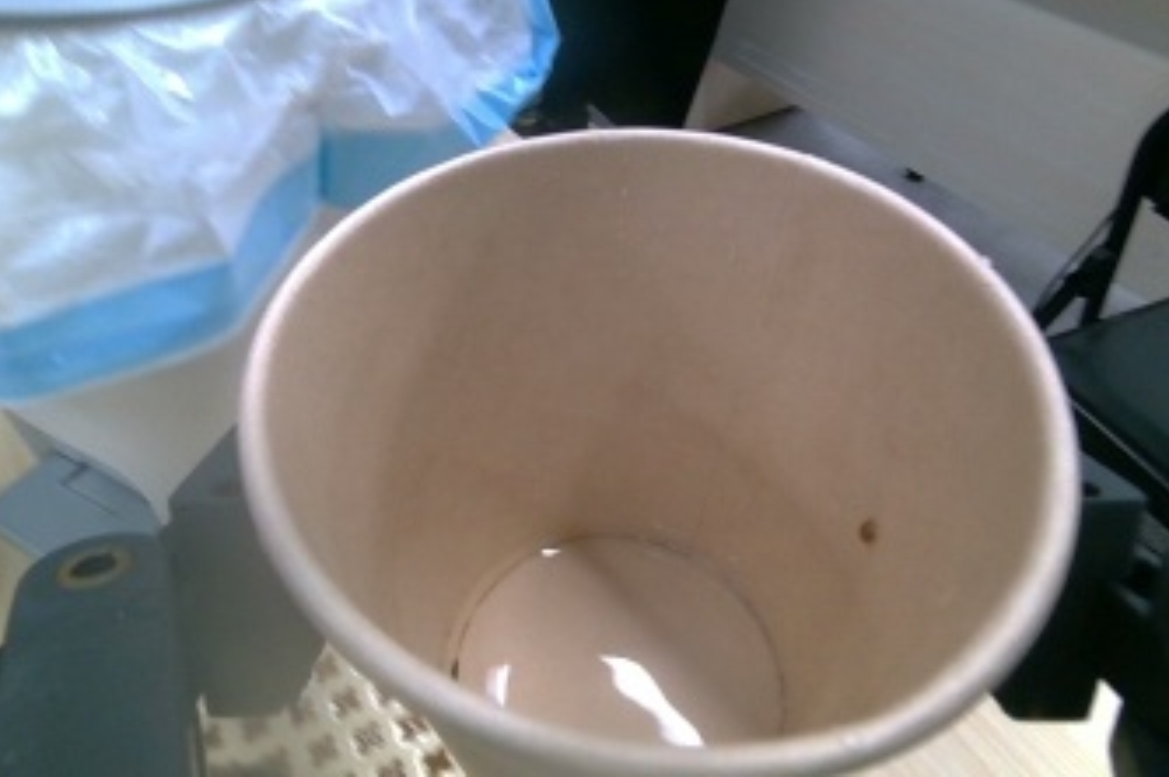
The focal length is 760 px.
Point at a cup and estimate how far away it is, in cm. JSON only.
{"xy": [680, 372], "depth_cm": 12.0}
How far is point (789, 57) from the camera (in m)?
1.63
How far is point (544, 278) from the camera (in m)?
0.10
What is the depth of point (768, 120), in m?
2.04
